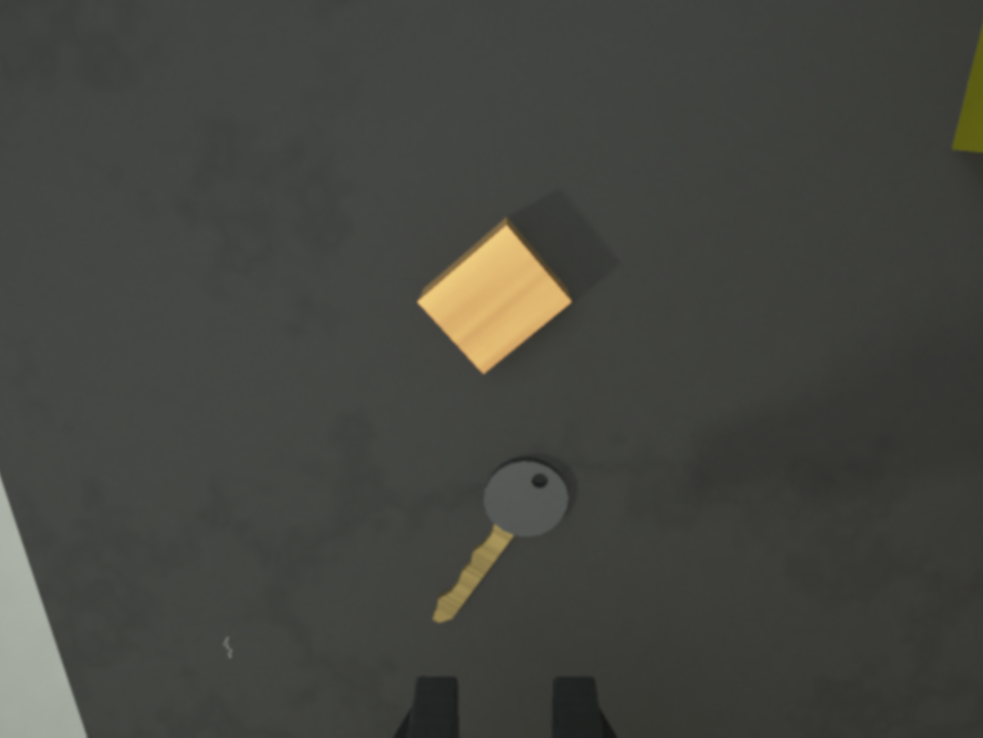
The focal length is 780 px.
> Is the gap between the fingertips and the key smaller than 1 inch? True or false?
False
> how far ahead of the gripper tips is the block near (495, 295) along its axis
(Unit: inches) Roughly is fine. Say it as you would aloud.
Two inches
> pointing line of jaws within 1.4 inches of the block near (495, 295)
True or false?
False
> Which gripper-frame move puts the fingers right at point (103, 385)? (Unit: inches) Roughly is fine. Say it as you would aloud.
Four inches to the left, two inches up, two inches forward
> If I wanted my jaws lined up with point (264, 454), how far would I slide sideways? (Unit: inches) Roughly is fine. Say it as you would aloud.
Two inches to the left
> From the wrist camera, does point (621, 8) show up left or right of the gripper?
Right
